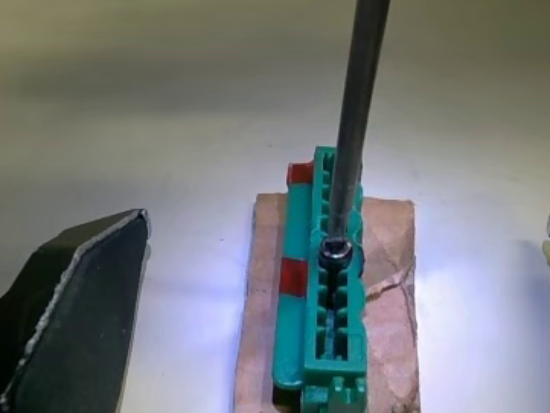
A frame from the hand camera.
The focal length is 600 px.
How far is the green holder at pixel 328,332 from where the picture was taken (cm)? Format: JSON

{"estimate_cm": 8.4}

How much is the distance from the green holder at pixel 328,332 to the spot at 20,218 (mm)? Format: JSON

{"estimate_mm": 74}

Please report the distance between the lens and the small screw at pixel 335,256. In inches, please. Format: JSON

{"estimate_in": 3.4}

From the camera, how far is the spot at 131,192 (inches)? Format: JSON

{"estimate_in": 5.1}

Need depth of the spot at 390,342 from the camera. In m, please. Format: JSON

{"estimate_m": 0.097}

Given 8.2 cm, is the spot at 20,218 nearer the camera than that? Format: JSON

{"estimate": false}

